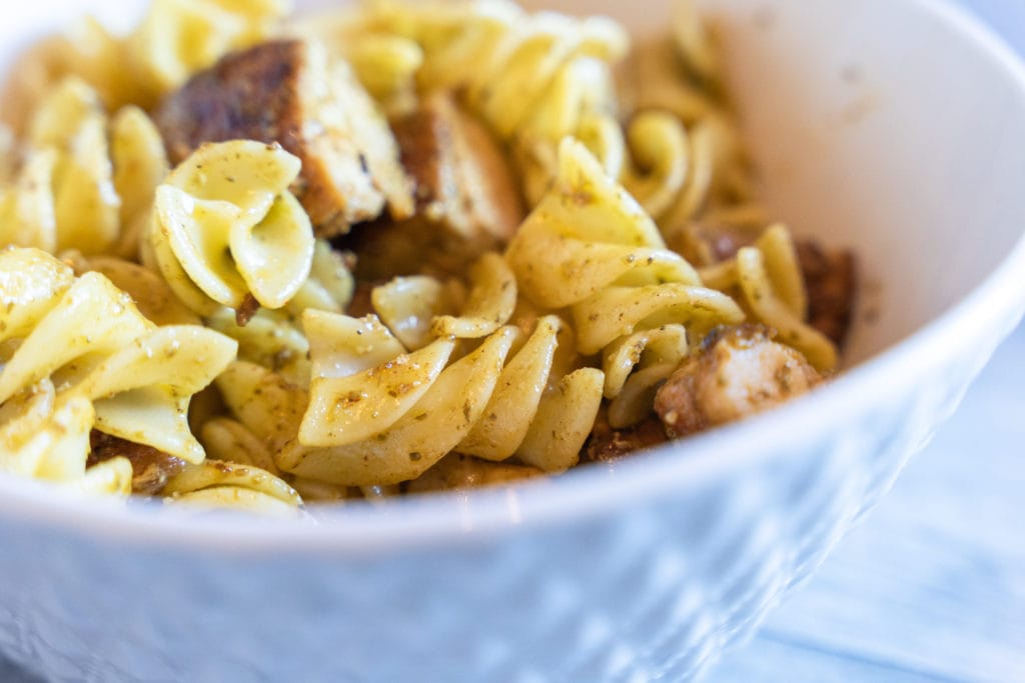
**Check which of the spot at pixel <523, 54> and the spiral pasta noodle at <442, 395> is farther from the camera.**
The spot at pixel <523, 54>

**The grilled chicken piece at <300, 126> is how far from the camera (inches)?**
8.3 in

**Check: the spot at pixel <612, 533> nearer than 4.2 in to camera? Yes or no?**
No

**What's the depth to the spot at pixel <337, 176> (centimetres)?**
20.7 cm

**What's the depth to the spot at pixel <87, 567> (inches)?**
5.7 in

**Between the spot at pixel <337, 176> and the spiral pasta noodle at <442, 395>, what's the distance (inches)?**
1.5 in

